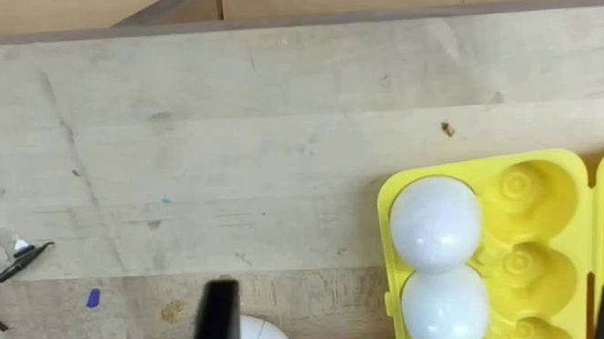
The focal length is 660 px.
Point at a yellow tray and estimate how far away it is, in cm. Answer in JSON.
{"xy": [570, 232], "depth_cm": 33.4}
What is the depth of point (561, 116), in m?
0.34
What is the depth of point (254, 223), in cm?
37.4
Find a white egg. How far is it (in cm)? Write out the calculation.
Location: (434, 216)
Opposite edges: (435, 176), (435, 271)
Span in the image = 271 - 176 = 95 px
Real span ≈ 4.6 cm
Distance from the camera = focal length · real span / span in the image = 660 · 4.6 / 95 = 32.0 cm
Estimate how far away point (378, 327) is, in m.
0.40
